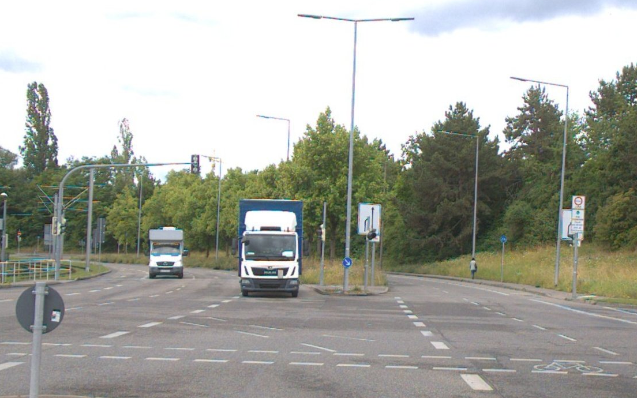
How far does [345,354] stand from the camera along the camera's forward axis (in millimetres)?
14652

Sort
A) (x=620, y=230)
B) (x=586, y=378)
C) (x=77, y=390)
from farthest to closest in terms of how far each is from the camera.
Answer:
(x=620, y=230) > (x=586, y=378) > (x=77, y=390)

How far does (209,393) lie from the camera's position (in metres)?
10.1

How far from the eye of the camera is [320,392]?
33.9ft

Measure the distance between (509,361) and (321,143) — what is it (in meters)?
46.5

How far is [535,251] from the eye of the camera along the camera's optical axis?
73586mm

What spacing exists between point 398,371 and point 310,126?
1907 inches

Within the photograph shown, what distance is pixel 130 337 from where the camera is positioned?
1765 centimetres

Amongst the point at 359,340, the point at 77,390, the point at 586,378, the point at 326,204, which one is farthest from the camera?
the point at 326,204

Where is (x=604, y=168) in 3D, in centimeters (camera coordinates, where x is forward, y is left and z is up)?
(7788, -2439, 252)

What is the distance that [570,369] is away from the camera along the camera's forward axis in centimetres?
1289

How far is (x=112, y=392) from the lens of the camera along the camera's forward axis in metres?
10.2

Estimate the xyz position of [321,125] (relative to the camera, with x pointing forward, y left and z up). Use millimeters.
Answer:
(60601, -232, 4519)

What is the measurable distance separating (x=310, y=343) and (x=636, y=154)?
57.4 meters

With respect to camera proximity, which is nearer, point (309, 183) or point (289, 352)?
point (289, 352)

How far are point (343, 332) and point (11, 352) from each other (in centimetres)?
729

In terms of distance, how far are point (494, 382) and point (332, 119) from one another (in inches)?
1986

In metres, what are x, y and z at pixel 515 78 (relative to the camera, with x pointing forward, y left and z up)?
(52.67, -11.19, 6.52)

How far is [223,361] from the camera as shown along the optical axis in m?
13.5

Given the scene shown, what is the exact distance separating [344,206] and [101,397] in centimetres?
5021

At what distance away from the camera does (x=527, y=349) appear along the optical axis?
52.5ft

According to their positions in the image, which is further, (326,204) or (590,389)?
(326,204)

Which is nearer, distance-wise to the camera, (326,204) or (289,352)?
(289,352)
